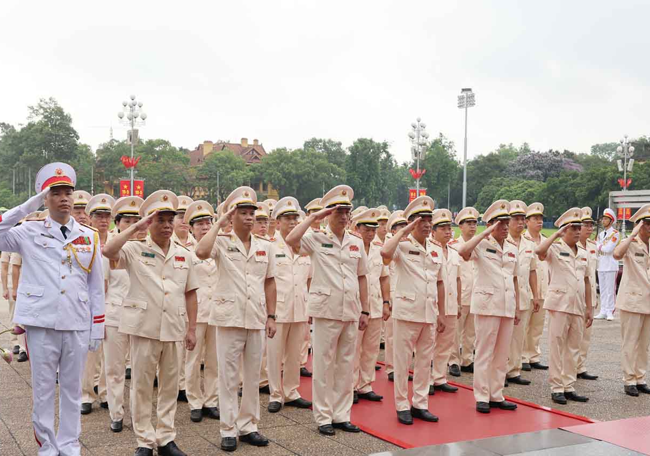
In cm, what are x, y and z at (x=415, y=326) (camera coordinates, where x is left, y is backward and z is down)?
(-85, -670, 93)

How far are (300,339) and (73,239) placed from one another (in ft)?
9.98

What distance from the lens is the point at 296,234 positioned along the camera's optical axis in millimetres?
6043

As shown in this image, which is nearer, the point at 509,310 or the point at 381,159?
the point at 509,310

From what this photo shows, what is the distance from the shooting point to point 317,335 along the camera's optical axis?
6311 millimetres

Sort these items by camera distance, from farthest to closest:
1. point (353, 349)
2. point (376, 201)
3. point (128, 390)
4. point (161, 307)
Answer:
point (376, 201) > point (128, 390) > point (353, 349) > point (161, 307)

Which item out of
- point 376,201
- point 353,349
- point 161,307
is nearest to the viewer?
point 161,307

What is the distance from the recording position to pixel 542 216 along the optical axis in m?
9.15

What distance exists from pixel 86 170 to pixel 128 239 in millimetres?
64134

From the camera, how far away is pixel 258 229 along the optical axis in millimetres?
7242

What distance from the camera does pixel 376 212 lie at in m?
8.36

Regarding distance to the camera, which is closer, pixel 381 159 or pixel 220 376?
pixel 220 376

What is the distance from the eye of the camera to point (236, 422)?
573cm

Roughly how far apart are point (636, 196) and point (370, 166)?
55.7m

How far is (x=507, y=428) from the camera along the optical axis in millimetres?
6334

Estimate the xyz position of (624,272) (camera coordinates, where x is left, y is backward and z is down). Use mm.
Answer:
(-3454, -8168, 511)

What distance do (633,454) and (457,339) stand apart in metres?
3.89

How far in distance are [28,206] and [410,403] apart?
4173mm

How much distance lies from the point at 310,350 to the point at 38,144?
68019 millimetres

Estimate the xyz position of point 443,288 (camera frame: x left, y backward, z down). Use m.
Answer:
(-1.17, -6.99, 0.59)

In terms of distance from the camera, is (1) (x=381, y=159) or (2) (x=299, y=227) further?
(1) (x=381, y=159)

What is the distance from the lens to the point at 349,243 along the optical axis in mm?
6453

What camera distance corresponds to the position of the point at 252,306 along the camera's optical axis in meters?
5.75
